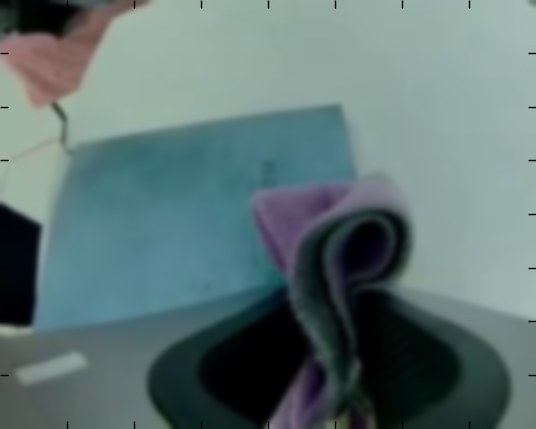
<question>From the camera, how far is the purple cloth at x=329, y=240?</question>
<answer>0.096 meters</answer>
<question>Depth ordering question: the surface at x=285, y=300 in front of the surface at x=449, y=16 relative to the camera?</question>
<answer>yes</answer>
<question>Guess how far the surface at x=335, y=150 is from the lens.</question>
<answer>0.155 meters</answer>
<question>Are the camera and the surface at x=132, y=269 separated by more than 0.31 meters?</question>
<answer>no</answer>
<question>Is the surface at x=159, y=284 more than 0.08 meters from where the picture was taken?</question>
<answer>yes</answer>
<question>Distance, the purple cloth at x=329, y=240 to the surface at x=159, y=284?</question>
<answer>0.100 meters</answer>
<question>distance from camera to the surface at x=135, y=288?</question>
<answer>0.147 meters</answer>
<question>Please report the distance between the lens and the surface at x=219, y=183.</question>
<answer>0.159 meters</answer>
